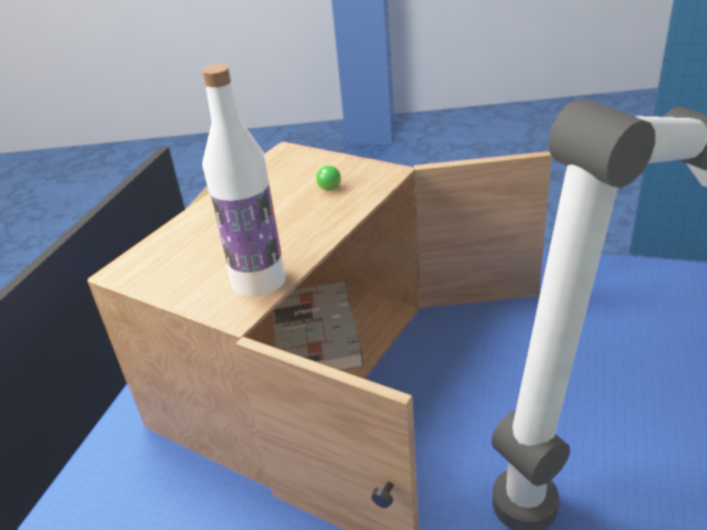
Query: Depth reading at the bottle at (241, 193)?
(1) 0.55 m
(2) 0.35 m
(3) 0.84 m
Result: (3)
Query: Can you tell me whether the book at (318, 326) or the ball at (328, 178) is closer to the camera?
(1) the book
(2) the ball
Result: (2)
Query: Distance of the surface at (159, 218) from camera < 3 m?
(1) No
(2) Yes
Result: (2)
Query: how far away is the surface at (581, 350) from the camera in this shot
(1) 0.43 m
(2) 1.24 m
(3) 0.87 m
(4) 0.61 m
Result: (2)
Query: From the camera, how far is the surface at (251, 457)?
(1) 0.62 m
(2) 1.03 m
Result: (2)
Query: How far back from the lens is the surface at (369, 358)?
(1) 0.59 m
(2) 2.68 m
(3) 1.26 m
(4) 0.28 m
Result: (3)
